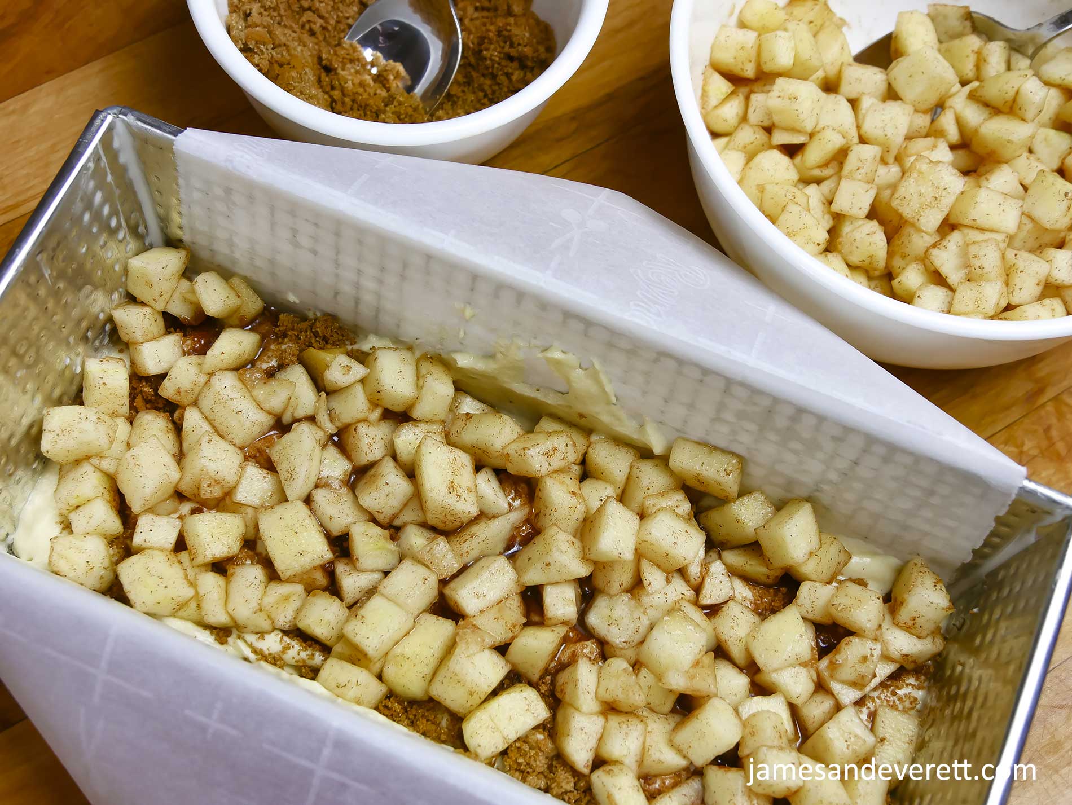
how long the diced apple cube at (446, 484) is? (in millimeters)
20 millimeters.
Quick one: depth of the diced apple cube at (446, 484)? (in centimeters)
31.2 centimeters.
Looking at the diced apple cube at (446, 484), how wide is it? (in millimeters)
13 millimeters.
